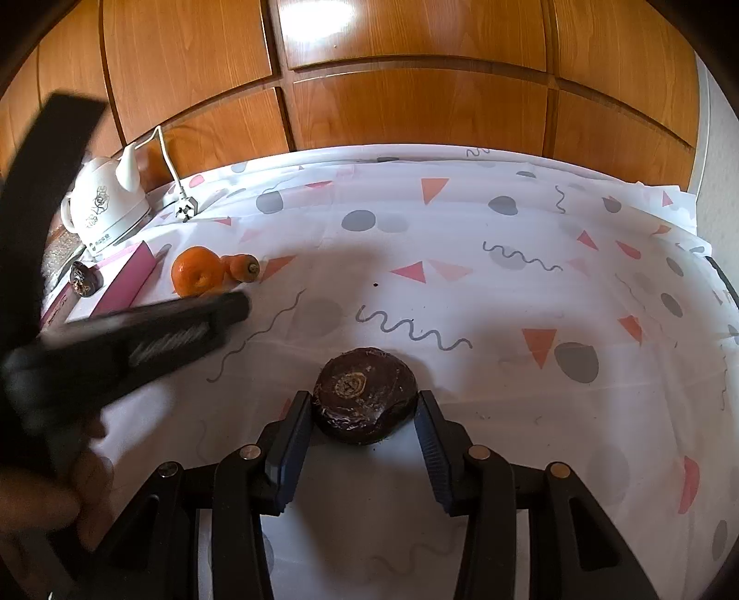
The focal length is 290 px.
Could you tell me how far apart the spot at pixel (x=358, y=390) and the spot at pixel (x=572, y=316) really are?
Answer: 14.2 cm.
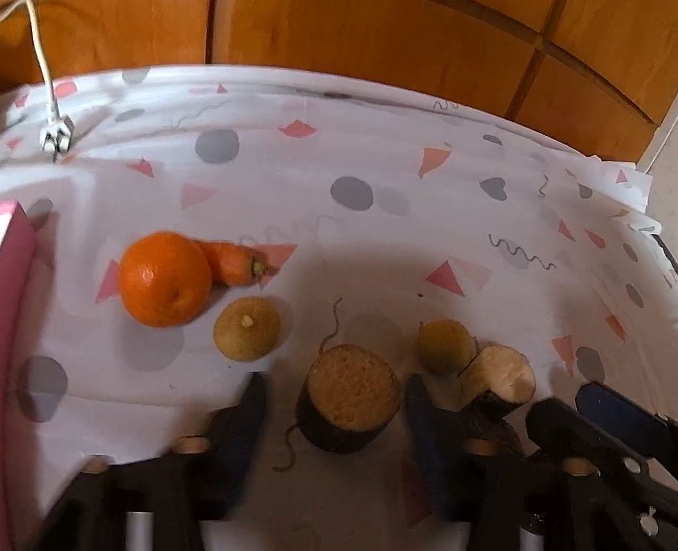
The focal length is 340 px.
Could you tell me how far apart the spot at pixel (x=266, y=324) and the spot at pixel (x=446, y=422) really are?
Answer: 7.6 cm.
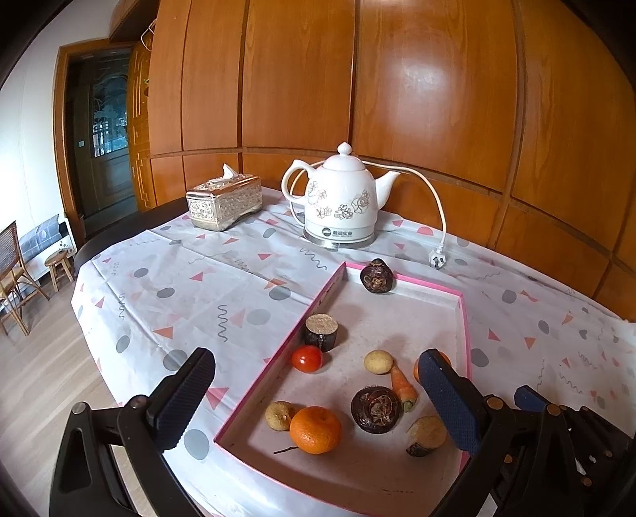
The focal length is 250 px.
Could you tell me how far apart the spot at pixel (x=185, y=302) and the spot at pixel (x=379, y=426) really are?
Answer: 29.4 cm.
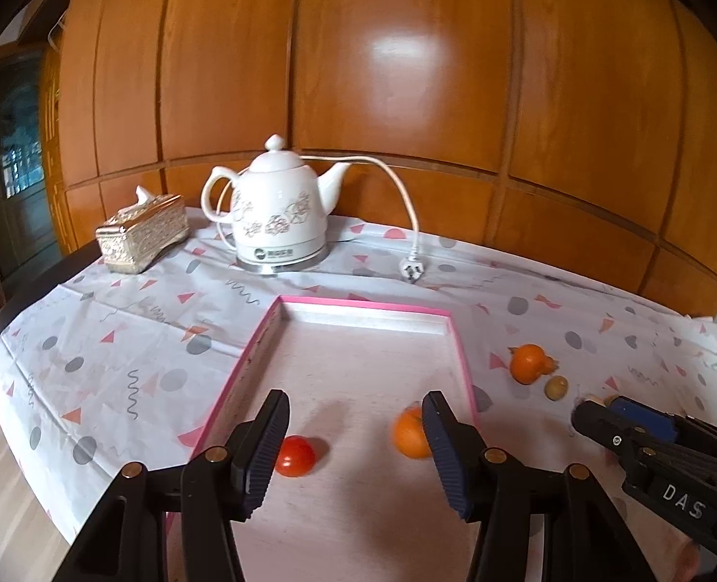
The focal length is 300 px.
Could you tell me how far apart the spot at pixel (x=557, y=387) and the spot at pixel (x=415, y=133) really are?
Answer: 42.3 cm.
